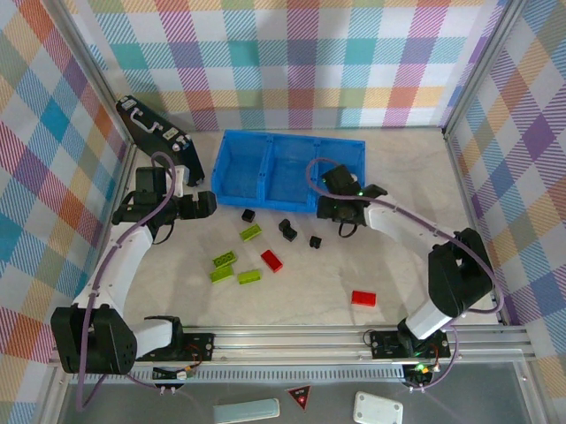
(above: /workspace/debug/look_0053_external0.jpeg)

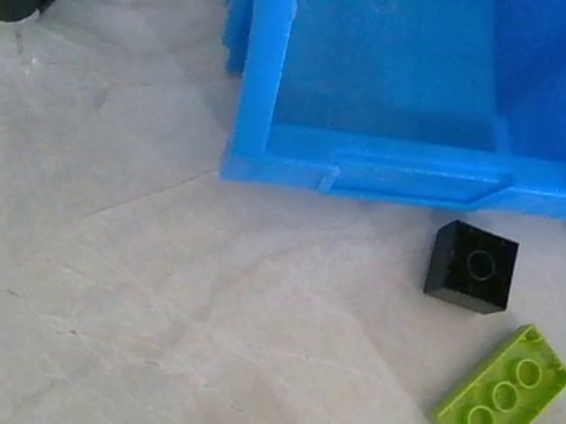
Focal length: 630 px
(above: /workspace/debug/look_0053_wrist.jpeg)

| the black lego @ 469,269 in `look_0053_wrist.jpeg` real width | 3.6 centimetres |
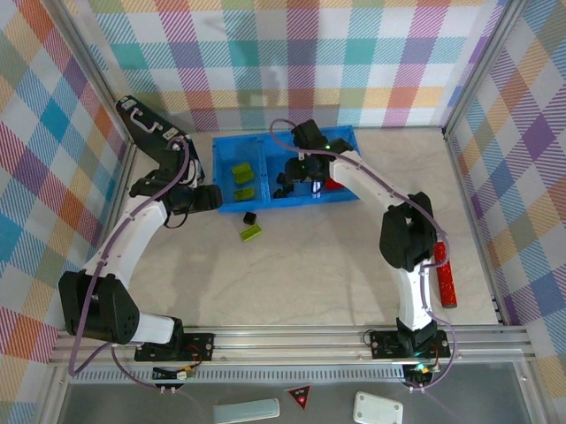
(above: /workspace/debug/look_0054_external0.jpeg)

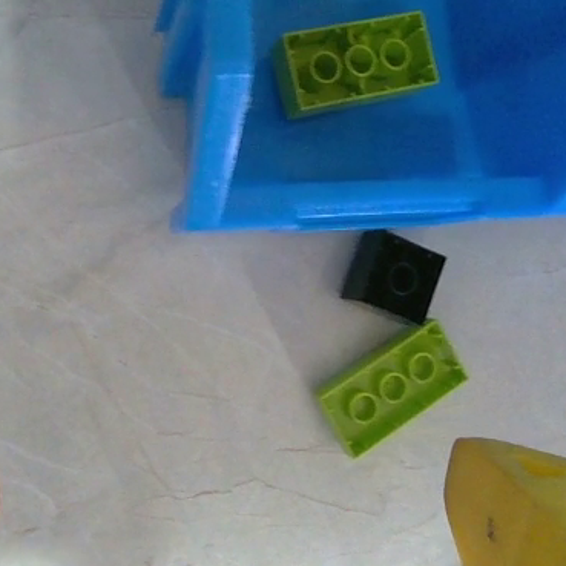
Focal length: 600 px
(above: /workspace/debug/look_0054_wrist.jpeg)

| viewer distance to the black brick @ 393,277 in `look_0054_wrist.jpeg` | 25.0 centimetres |
